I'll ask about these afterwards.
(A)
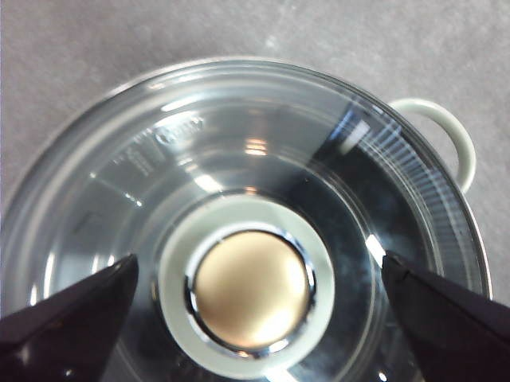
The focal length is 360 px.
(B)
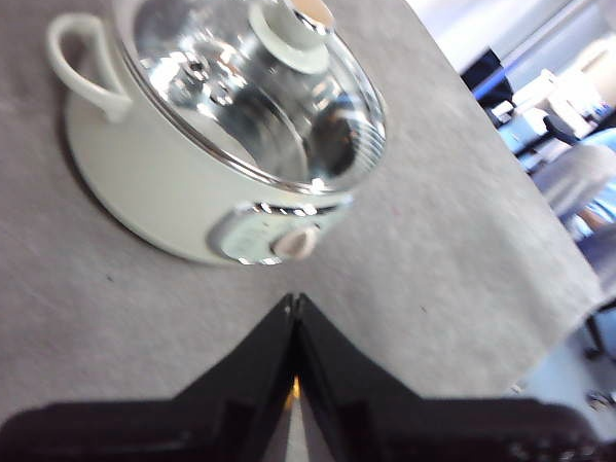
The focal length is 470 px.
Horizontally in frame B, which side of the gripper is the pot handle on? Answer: Left
